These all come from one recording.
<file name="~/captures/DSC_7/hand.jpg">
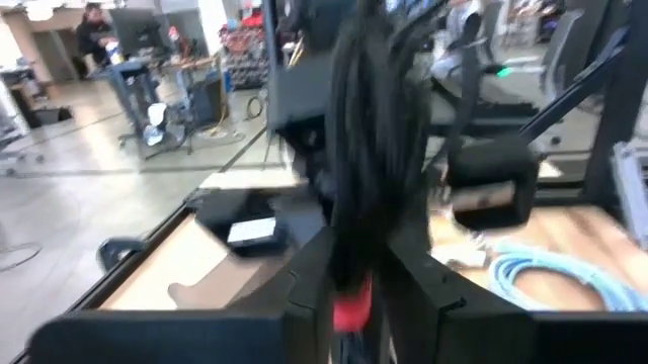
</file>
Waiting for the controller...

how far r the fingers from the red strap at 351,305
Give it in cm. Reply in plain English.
Straight-line range from the fingertips to the red strap at 351,305: 2.7 cm.

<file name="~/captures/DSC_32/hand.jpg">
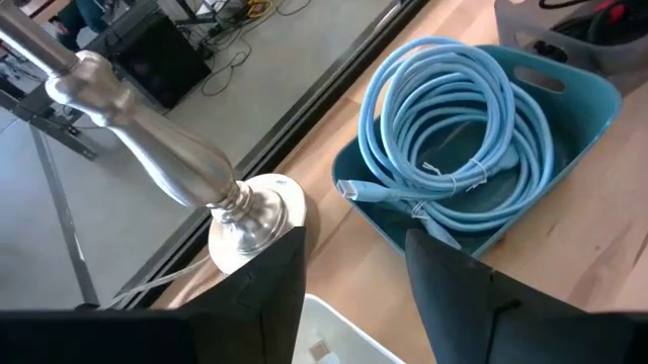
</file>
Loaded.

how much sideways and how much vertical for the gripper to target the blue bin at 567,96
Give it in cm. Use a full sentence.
The lateral and vertical move bringing the gripper in line with the blue bin at 567,96 is 19.0 cm to the right and 3.3 cm up.

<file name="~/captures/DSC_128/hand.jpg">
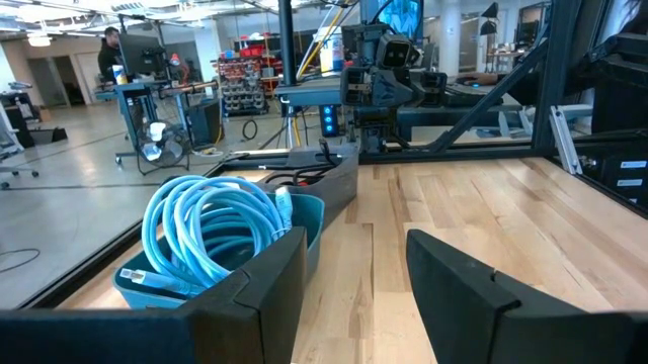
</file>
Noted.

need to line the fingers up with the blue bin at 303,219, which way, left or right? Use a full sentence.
In the photo, the blue bin at 303,219 is found to the left of the gripper.

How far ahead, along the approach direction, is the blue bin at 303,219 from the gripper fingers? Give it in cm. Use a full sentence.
Along where the gripper points, the separation between its tips and the blue bin at 303,219 is 25.3 cm.

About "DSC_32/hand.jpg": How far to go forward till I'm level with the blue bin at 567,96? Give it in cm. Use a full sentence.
The gripper's remaining advance to be level with the blue bin at 567,96 is 18.4 cm.

